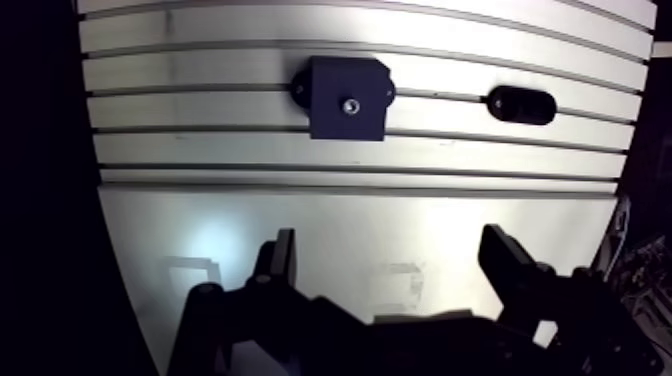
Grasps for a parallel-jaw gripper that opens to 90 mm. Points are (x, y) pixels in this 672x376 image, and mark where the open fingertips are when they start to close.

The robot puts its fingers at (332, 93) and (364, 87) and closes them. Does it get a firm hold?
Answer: No

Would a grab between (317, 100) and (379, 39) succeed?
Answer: No

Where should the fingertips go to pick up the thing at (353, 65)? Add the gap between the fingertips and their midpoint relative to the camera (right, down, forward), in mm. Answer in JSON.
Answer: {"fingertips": [[303, 97], [390, 100]], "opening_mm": 90, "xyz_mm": [27, -95, 383]}

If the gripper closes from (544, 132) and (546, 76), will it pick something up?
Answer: Yes

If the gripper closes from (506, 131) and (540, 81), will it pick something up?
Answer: Yes

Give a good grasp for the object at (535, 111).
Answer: [[523, 131], [524, 80]]

